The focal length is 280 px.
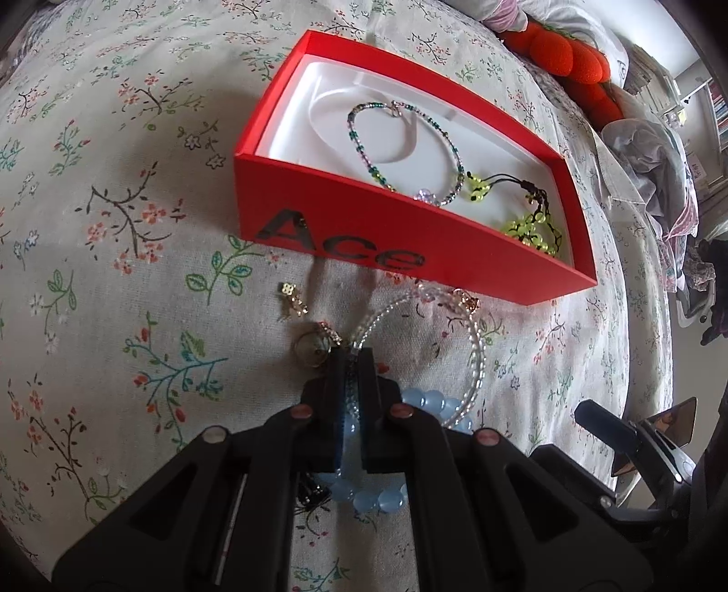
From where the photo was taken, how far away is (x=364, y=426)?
7.5cm

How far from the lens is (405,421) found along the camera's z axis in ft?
0.240

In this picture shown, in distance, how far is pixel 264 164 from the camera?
0.214 feet

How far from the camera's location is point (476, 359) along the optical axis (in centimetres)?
13.3

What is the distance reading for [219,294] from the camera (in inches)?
4.14

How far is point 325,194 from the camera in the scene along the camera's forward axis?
0.252ft

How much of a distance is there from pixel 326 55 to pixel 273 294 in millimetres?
117

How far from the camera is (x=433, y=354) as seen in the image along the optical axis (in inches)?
4.92

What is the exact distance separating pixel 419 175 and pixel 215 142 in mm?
101

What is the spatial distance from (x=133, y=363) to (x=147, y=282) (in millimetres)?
34

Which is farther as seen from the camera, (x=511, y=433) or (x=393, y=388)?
(x=511, y=433)

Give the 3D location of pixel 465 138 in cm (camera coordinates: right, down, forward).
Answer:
(6.0, -7.8, 12.4)

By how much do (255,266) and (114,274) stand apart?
6.5 centimetres

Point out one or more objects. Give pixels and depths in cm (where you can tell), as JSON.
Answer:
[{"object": "blue bead bracelet", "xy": [436, 402]}, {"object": "red box", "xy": [345, 237], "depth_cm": 10.3}, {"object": "multicolour bead bracelet", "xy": [448, 141]}, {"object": "ring", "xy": [312, 348]}, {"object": "clear bead bracelet", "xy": [476, 359]}, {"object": "green bead necklace", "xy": [532, 223]}]

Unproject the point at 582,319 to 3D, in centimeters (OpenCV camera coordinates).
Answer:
(21.3, 3.0, 19.2)

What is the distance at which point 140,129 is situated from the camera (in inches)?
3.95

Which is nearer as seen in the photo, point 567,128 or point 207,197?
point 207,197
